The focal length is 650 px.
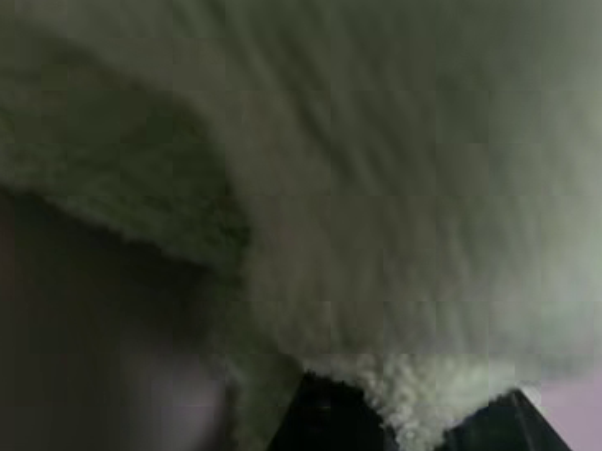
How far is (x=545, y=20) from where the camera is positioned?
0.216ft

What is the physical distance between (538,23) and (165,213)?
0.047 meters

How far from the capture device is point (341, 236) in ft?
0.203

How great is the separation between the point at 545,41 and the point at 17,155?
0.190ft

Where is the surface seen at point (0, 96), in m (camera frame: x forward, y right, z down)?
(0.073, -0.033, -0.014)

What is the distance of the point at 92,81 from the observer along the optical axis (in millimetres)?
73

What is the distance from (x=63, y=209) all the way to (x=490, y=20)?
0.053 meters

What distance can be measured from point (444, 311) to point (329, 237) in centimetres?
1.3

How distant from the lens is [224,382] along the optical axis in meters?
0.098

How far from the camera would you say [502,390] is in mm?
64

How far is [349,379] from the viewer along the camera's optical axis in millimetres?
64

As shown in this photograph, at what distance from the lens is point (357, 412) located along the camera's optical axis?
2.45 inches

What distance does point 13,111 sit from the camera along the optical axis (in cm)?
7.4

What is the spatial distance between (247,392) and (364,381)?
0.072 feet

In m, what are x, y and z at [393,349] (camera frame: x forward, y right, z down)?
(0.063, 0.009, 0.012)

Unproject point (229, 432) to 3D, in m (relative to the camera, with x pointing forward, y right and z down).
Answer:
(0.096, -0.011, 0.031)

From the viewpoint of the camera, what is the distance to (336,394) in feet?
0.210

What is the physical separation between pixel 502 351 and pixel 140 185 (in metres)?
0.045
